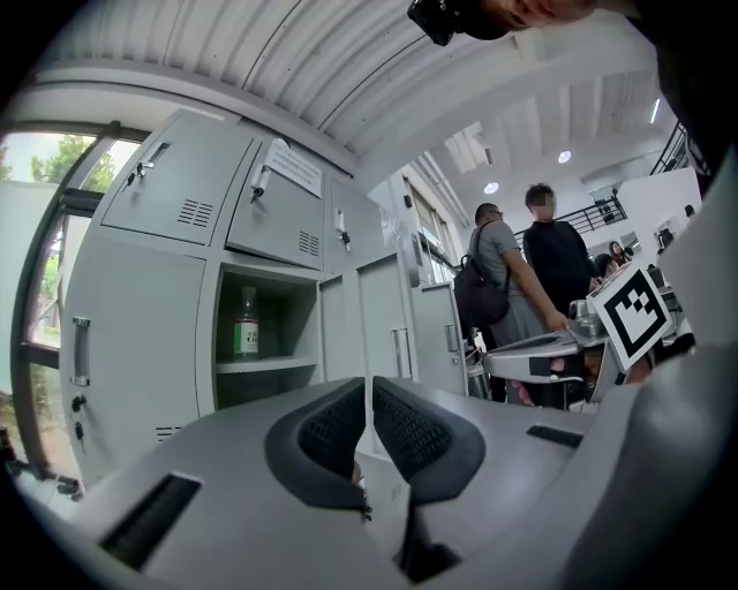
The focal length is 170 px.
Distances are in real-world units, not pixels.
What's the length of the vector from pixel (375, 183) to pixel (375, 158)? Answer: roughly 264 millimetres
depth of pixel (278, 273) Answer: roughly 395 millimetres
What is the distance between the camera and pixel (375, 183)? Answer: roughly 1622 millimetres
